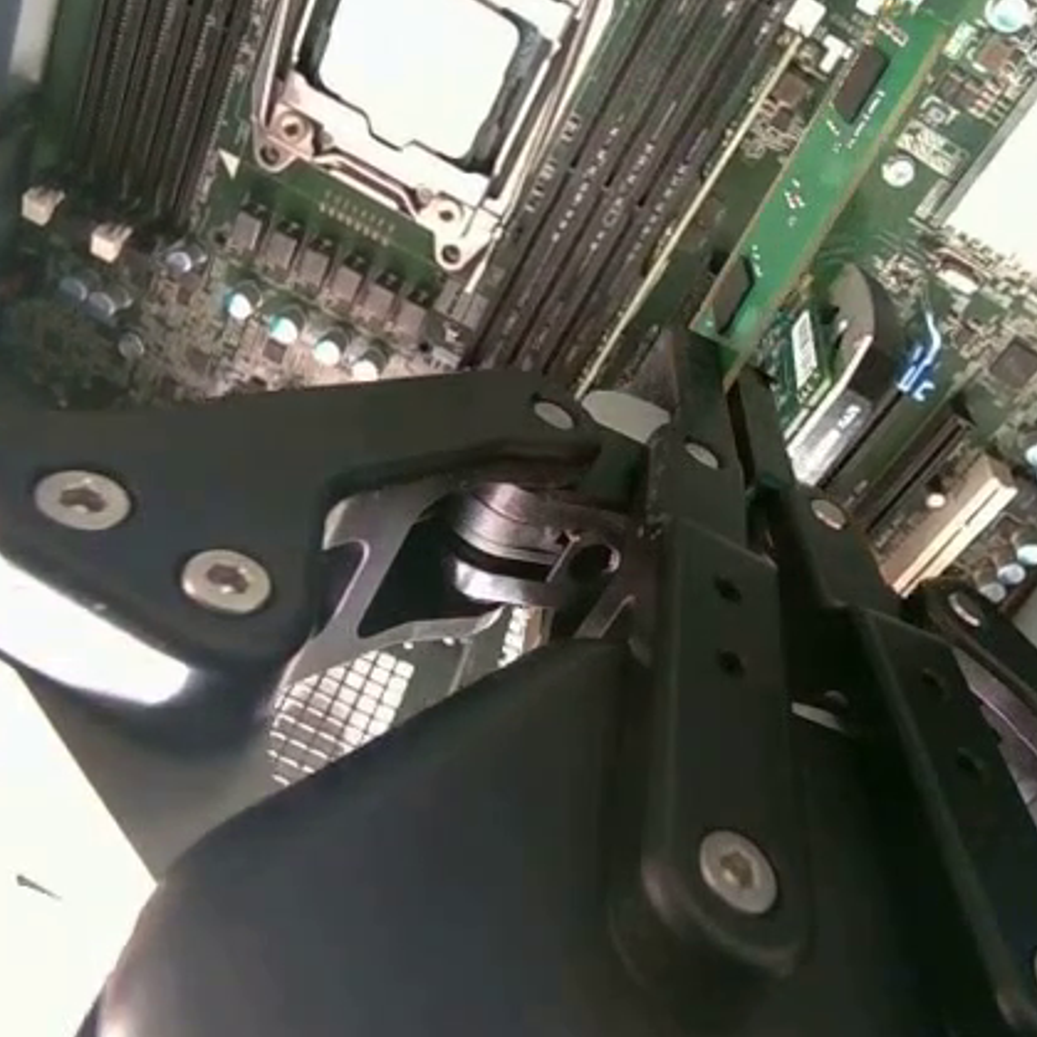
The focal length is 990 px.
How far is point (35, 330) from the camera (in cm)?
30.9
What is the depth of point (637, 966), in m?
0.063
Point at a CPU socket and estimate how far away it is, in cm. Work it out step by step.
Location: (419, 40)
Edge pixels: (275, 16), (570, 102)
Apparent size = √((570 - 275)² + (102 - 16)²) = 307 px
True size ≈ 7.7 cm
Depth = focal length × true size / apparent size = 990 × 7.7 / 307 = 24.8 cm
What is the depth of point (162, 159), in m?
0.272
